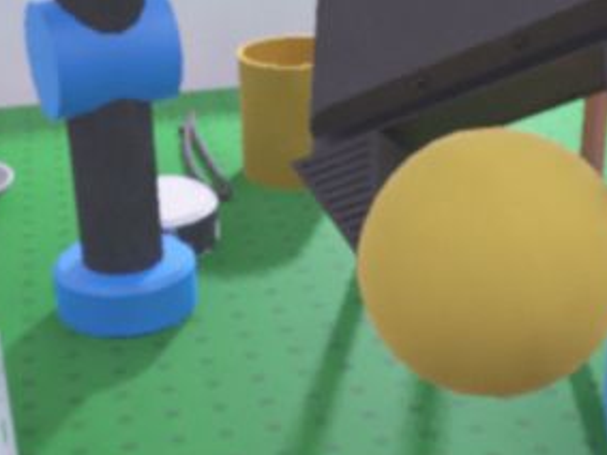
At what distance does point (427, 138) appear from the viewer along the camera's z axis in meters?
0.40

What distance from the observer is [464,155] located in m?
0.33

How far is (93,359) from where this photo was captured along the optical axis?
2.275 ft

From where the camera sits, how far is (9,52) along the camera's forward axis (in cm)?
117.7

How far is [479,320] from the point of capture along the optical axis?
312mm

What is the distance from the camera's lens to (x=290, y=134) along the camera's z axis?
902mm
